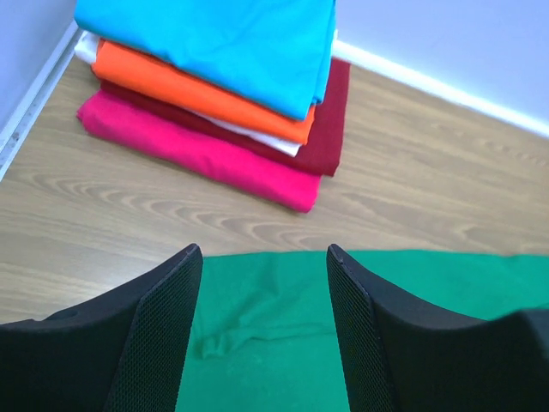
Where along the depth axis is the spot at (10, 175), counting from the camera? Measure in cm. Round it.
33 cm.
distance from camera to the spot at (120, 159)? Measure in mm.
368 mm.
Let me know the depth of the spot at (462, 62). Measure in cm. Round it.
53 cm.
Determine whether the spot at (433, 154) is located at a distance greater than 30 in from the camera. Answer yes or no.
No.
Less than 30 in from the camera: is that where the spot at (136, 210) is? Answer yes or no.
Yes.
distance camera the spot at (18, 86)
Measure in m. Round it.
0.38 m.
